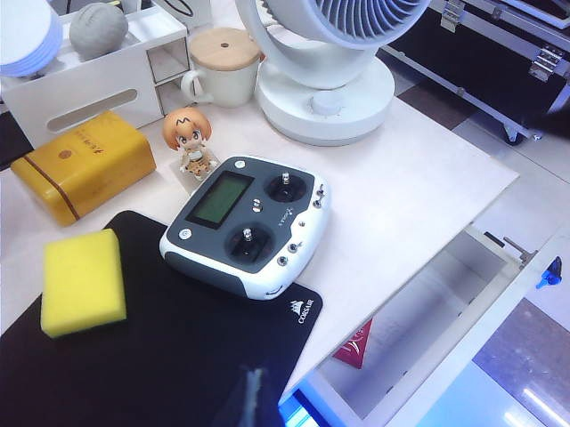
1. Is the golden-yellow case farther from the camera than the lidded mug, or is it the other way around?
lidded mug
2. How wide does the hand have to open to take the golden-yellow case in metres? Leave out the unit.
0.094
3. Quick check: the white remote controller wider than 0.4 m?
No
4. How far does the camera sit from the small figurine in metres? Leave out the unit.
0.478
